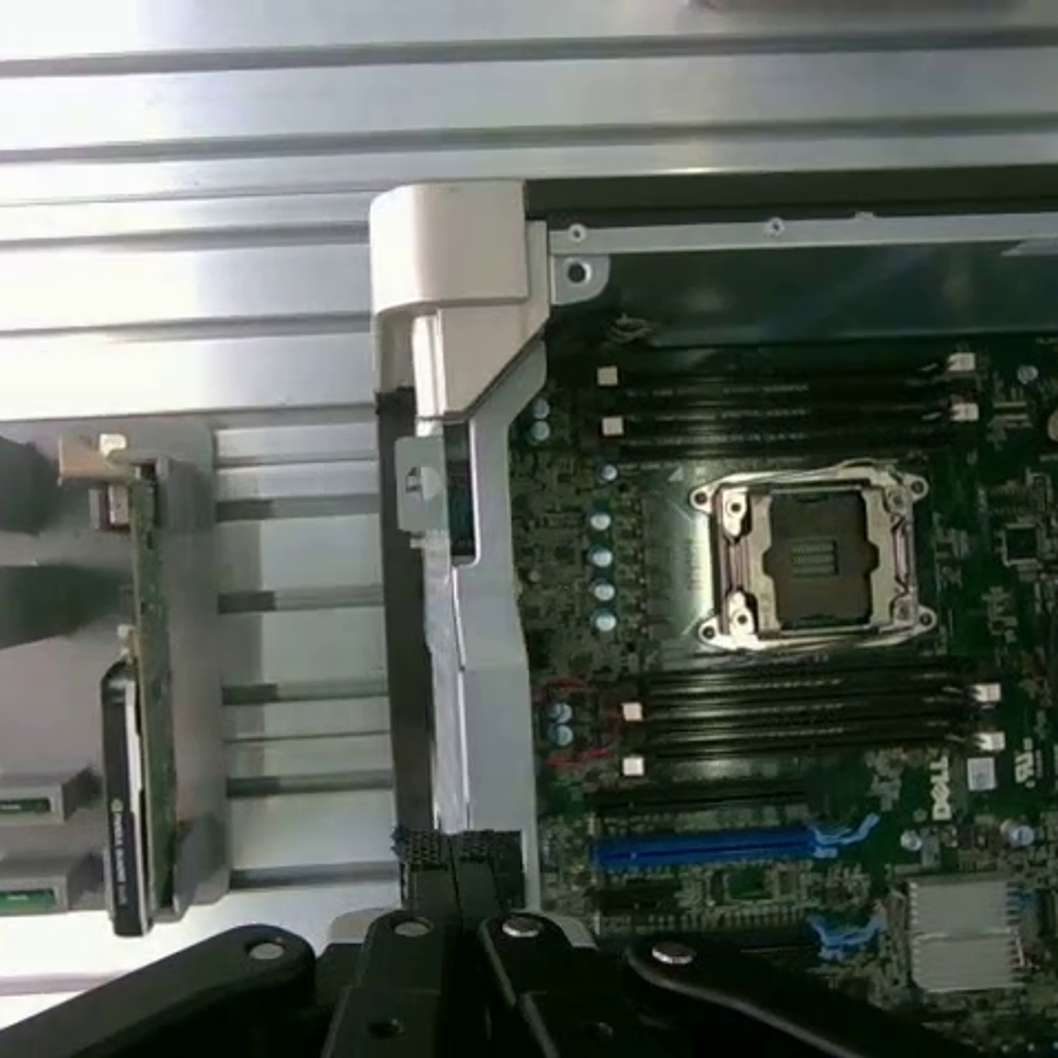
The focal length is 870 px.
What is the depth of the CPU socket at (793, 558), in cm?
37.0
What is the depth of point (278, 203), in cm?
38.0
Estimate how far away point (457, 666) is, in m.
0.216
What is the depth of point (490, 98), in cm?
38.2
